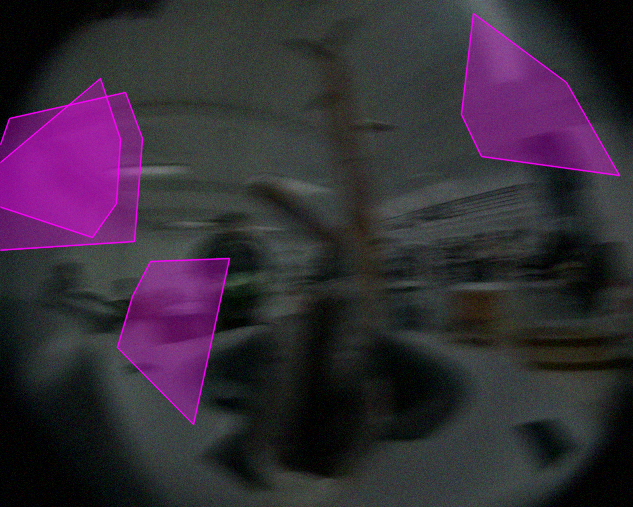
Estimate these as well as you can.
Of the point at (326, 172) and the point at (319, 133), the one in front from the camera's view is the point at (319, 133).
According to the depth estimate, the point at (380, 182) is 3.04 m from the camera.
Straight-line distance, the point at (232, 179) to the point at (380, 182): 3.33 m.
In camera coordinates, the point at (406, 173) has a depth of 2.58 m.
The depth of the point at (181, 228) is 4.56 m.
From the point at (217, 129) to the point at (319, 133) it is 1.53 m.
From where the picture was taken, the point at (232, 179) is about 2.87 m away.
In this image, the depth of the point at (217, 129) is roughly 1.54 m.
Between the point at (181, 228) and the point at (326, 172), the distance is 5.77 m.
